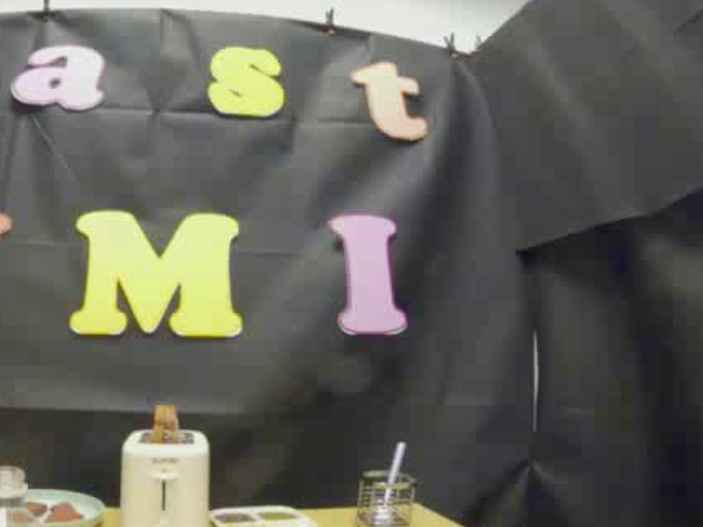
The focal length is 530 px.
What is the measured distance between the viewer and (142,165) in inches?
43.31

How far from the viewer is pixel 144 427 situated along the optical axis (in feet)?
2.985

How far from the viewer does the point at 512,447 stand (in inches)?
46.81

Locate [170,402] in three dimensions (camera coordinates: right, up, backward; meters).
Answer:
(-0.343, -0.308, -0.946)

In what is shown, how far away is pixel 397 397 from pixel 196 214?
2.054 ft

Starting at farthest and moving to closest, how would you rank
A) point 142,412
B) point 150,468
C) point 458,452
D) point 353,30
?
point 353,30 → point 458,452 → point 142,412 → point 150,468

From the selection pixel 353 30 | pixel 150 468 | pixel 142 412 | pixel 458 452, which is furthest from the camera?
pixel 353 30

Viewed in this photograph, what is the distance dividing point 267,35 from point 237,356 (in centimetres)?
102.5

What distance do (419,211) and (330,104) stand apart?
38.7 cm

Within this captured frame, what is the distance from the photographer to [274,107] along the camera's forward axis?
1.280 m

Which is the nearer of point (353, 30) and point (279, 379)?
point (279, 379)

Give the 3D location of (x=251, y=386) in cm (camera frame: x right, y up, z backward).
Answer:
(-19.5, -27.9, -101.6)

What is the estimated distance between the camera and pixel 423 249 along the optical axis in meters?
1.269

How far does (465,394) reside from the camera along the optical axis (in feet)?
3.904

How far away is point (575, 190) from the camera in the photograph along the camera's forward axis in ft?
3.927

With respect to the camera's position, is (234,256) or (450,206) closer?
(234,256)

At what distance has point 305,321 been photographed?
1.104 metres

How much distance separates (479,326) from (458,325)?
60 mm

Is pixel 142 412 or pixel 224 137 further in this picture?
pixel 224 137

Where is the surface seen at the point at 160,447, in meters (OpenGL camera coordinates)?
(-0.252, -0.288, -0.649)

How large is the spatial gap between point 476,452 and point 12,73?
1535 mm

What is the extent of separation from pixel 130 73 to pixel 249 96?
0.301m

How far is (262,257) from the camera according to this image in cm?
112.1
